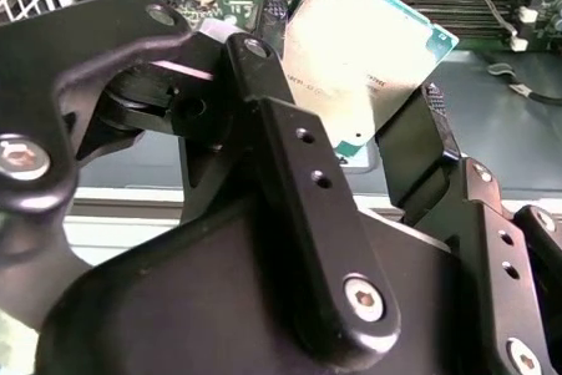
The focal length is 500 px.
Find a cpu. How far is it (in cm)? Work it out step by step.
Pixel: (363, 57)
Opposite edges: (292, 3), (403, 101)
Apparent size = √((403 − 292)² + (101 − 3)²) = 148 px
Actual size ≈ 4.5 cm
Distance from the camera = focal length × actual size / apparent size = 500 × 4.5 / 148 = 15.2 cm
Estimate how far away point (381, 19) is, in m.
0.14
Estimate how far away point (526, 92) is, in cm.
30.4
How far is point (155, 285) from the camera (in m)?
0.06
